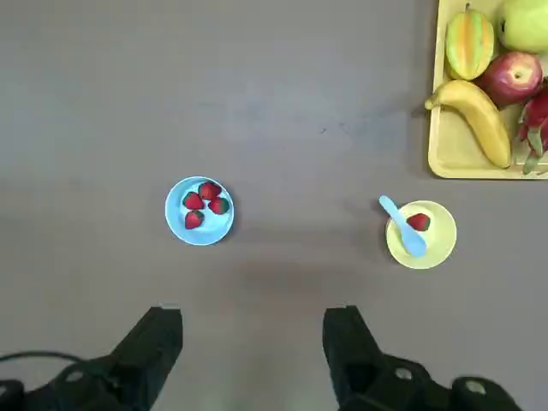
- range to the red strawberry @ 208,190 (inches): 22.5
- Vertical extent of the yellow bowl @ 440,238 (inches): 1.7
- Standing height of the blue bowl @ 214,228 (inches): 1.5
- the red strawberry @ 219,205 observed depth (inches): 22.6
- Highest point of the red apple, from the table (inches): 2.9
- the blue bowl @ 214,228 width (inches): 4.6
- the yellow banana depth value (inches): 20.8
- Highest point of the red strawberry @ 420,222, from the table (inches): 1.4
